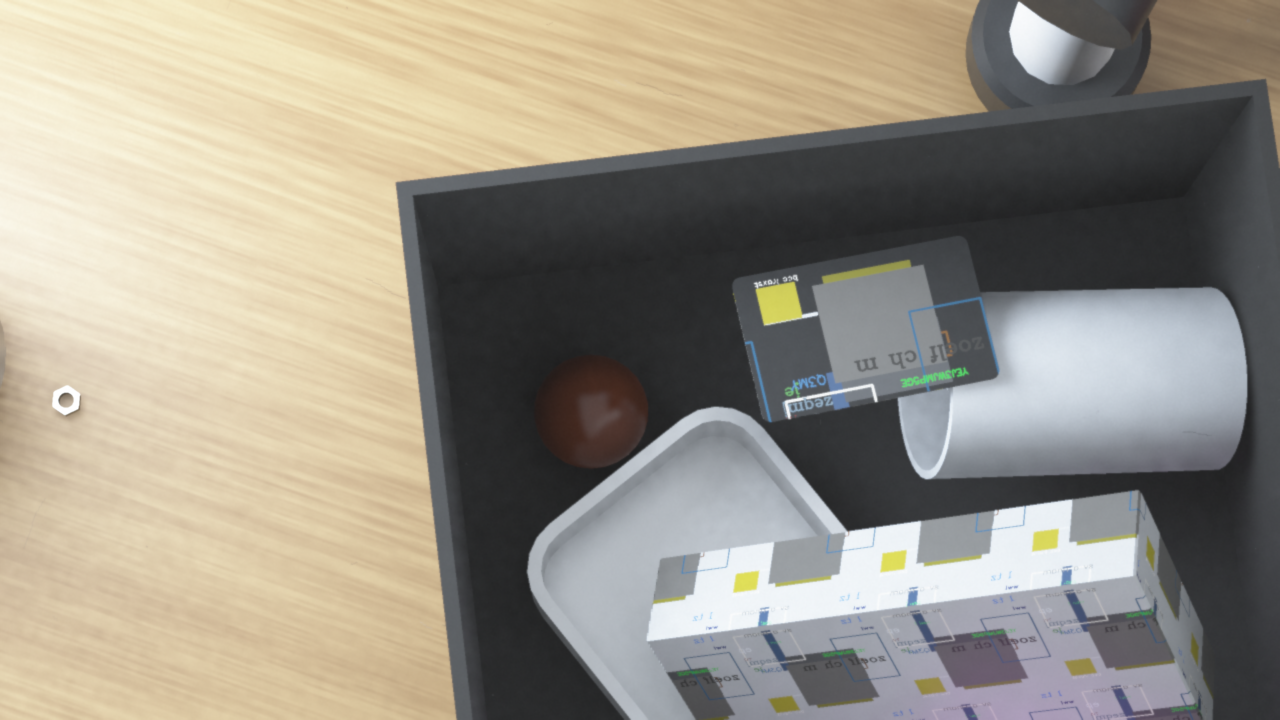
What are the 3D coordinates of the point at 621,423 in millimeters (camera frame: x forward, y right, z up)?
(1419, -7, -24)

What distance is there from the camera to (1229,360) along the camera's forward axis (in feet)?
4.497

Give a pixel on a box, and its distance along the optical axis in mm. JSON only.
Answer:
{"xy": [941, 622], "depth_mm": 1293}

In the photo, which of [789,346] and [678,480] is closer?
[789,346]

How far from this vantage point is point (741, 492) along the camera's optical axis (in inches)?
57.08

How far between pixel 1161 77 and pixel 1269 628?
0.226 metres

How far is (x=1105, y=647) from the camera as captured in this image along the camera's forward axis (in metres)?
1.292

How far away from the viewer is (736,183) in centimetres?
134.7

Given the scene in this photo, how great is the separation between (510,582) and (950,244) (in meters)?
0.221

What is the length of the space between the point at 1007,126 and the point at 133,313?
1.190ft

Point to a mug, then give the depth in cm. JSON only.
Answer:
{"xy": [1091, 388], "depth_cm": 135.8}

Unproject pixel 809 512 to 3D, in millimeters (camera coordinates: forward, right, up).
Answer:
(1421, 63, -57)

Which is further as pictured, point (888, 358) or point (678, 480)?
point (678, 480)

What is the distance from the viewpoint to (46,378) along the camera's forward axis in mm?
1463

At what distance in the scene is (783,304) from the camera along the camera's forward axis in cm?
134.9

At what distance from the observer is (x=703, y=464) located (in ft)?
4.762

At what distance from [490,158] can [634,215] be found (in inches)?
4.53

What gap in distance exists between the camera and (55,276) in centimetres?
146.9
